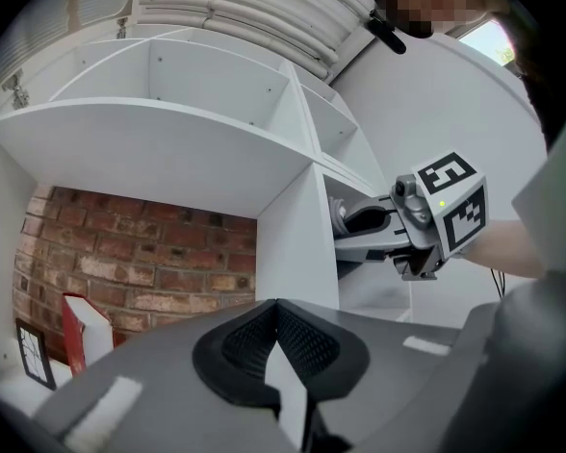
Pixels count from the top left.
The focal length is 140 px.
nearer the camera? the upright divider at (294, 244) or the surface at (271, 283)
The upright divider at (294, 244)
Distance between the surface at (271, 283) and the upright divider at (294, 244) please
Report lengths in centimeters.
Approx. 9.5 centimeters
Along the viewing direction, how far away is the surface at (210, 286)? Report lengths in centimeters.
Approx. 33.8 centimeters
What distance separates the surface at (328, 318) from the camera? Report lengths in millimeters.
Approx. 71 millimeters
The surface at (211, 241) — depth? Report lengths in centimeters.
Approx. 37.3 centimeters
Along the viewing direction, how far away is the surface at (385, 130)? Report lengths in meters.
Approx. 0.638 meters
